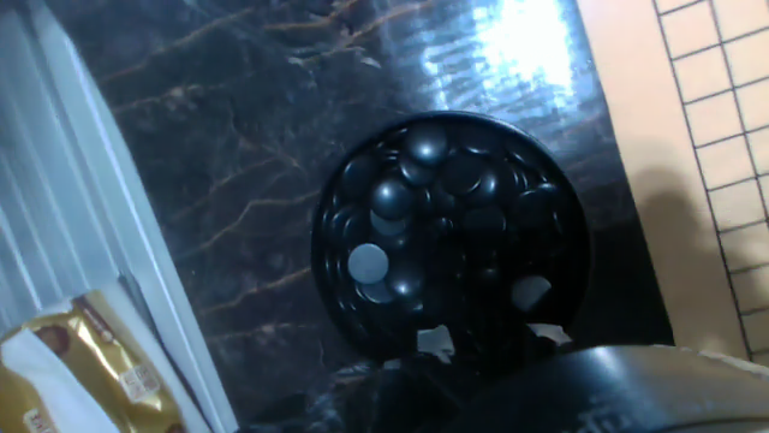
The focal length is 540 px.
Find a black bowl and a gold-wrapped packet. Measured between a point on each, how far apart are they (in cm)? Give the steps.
Black bowl: at (451, 235), depth ≈ 25.5 cm
Gold-wrapped packet: at (85, 368), depth ≈ 28.9 cm
Offset across the image ≈ 20.3 cm
Depth offset = 28.9 − 25.5 = 3.4 cm
Total distance = √(offset across the image² + depth offset²) = √(20.3² + 3.4²) = 20.6 cm
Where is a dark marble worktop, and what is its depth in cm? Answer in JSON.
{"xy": [216, 132], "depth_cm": 30.9}
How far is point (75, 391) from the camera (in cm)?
28.8
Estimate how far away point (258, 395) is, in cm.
33.9
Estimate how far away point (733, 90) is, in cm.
25.8
